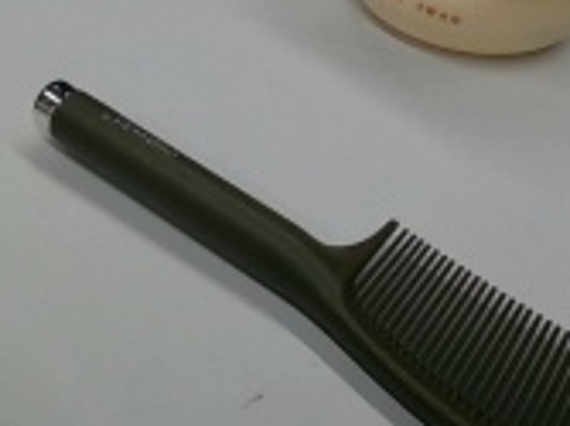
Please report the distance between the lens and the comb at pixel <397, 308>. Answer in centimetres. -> about 20.9 cm
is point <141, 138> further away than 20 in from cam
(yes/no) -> no
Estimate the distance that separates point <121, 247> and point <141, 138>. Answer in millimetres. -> about 35 mm
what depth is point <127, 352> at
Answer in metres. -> about 0.196 m
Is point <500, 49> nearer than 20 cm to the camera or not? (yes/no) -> no
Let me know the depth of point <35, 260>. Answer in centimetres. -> about 21.2 cm
